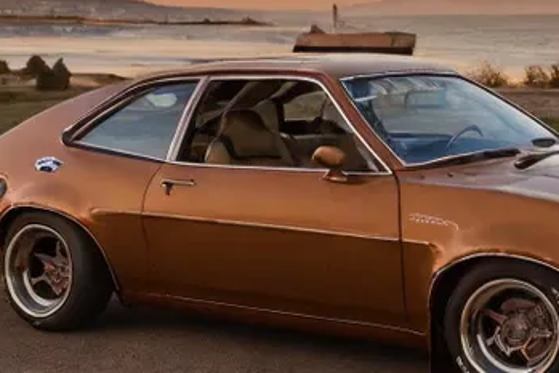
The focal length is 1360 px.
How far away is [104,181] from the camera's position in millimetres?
7203

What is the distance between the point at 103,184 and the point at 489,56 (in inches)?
2413

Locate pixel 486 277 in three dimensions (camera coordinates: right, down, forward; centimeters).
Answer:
(89, 39, 581)

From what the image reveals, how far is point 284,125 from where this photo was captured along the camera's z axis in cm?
711

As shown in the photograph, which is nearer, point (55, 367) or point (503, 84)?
point (55, 367)

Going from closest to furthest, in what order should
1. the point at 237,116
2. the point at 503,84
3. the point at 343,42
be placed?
the point at 237,116, the point at 343,42, the point at 503,84

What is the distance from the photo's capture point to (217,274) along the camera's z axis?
676 centimetres

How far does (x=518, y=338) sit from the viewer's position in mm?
5833

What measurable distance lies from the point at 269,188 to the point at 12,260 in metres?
1.80

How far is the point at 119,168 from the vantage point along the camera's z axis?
23.6 ft

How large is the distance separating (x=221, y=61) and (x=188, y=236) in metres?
1.09

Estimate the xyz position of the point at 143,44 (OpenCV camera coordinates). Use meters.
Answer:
(-7.82, -8.20, 79.26)

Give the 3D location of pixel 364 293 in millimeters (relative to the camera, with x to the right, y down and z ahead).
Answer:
(387, 489, 6202)

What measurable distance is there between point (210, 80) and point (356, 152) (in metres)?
1.10

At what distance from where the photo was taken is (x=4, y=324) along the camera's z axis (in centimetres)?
772

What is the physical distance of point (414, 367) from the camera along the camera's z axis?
6.58 metres

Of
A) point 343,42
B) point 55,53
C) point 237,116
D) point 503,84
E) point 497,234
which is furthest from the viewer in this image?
point 55,53

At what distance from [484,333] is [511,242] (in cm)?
48

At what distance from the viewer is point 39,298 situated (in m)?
7.58

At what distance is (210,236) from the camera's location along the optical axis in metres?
6.73

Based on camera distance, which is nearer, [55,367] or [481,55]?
[55,367]

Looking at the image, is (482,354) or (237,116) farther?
(237,116)

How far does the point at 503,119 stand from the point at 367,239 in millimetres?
1340
